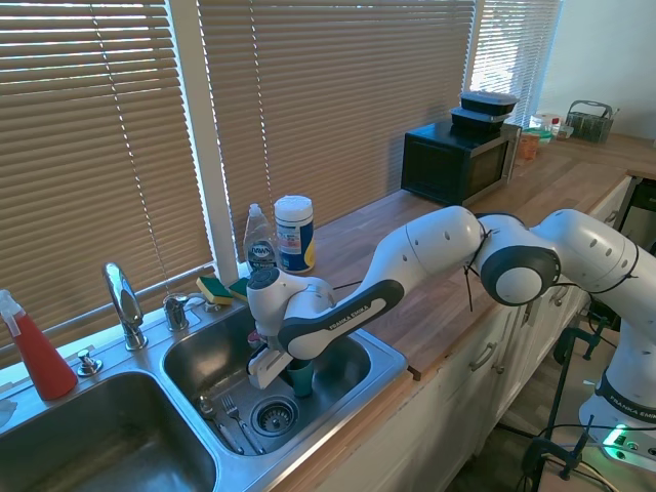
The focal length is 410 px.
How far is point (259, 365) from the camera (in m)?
0.885
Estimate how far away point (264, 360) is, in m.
0.894
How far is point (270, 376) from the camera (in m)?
0.925
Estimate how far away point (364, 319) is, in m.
0.747
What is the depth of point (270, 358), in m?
0.905
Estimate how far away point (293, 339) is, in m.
0.760
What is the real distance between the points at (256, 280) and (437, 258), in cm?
35.7
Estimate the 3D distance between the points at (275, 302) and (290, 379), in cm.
27.7
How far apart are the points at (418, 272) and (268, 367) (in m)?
0.411
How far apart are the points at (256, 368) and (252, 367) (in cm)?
1.1
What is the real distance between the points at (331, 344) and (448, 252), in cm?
27.3
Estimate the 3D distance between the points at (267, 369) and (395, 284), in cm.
37.5
